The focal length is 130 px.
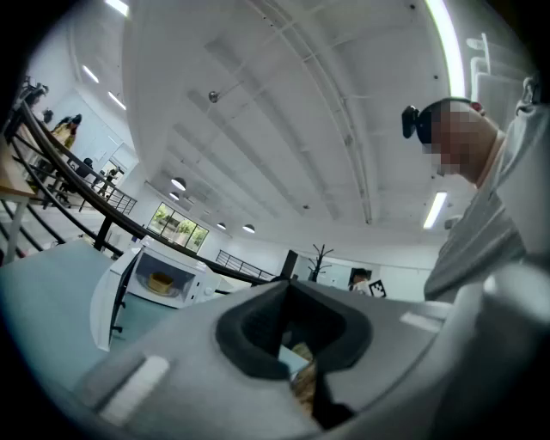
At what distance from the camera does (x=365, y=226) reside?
4.05 meters

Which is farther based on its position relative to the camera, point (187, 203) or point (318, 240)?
point (187, 203)

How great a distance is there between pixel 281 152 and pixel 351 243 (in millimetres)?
3609

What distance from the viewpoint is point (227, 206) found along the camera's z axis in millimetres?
6834

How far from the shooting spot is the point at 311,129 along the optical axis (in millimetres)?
2280

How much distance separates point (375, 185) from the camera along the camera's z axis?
2.50 meters

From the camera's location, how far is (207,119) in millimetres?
2702

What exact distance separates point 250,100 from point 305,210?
13.455ft

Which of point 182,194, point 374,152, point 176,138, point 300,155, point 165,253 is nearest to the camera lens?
point 165,253

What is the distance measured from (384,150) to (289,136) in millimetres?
1951

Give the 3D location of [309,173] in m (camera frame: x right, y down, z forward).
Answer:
(0.734, -1.163, 3.165)

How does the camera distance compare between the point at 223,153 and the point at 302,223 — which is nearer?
the point at 223,153

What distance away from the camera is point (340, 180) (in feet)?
10.33

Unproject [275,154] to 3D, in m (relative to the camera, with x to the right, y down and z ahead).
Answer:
(-0.147, -1.725, 3.255)

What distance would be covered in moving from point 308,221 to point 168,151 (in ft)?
22.26

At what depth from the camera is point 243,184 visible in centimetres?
492.4

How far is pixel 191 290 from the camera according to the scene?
555 millimetres
